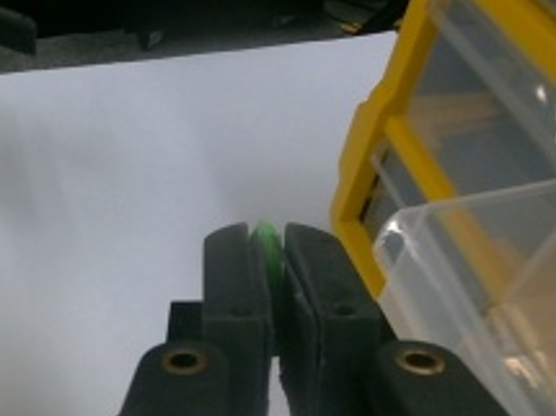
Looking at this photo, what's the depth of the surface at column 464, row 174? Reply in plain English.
The distance from the camera to the surface at column 464, row 174 comes out to 28.3 cm.
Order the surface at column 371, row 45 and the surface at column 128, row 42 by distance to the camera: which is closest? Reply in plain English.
Comparing the surface at column 371, row 45 with the surface at column 128, row 42, the nearer to the camera is the surface at column 371, row 45.
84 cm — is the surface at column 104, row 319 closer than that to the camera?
Yes
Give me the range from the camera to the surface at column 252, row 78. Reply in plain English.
The camera is separated from the surface at column 252, row 78 by 53.2 cm.
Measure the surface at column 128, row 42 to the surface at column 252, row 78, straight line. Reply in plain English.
The 3D distance between the surface at column 128, row 42 and the surface at column 252, row 78 comes to 121.9 cm.
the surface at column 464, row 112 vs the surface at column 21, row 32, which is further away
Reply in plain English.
Comparing the surface at column 21, row 32 and the surface at column 464, row 112, the more distant object is the surface at column 21, row 32.
